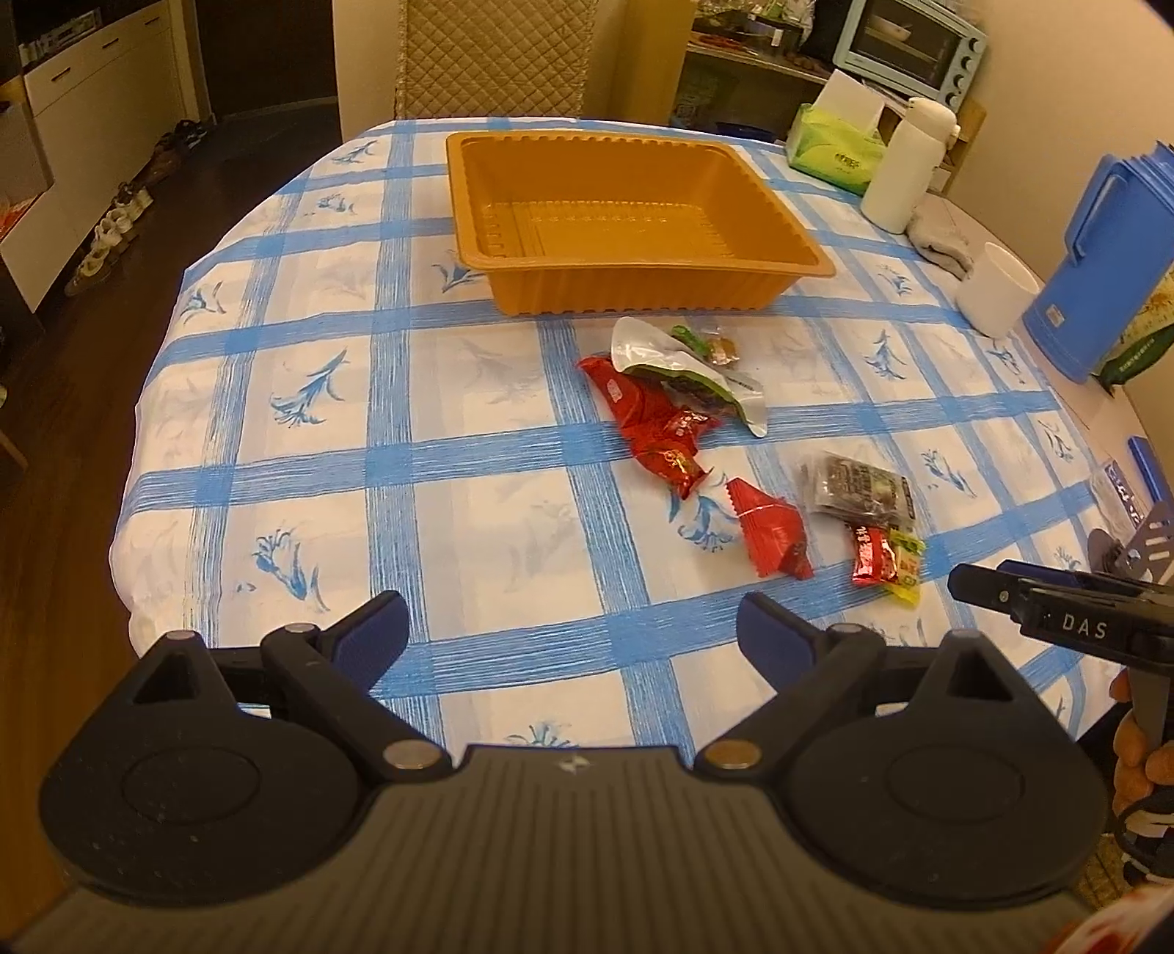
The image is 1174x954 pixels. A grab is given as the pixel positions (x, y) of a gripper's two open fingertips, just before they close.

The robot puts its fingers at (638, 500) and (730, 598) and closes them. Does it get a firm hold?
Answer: No

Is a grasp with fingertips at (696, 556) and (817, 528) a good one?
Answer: Yes

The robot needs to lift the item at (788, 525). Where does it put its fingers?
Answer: [[710, 486], [806, 580]]

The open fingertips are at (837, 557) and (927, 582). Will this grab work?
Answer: Yes

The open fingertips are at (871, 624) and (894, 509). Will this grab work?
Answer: No

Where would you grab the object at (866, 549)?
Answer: [[828, 542], [934, 581]]

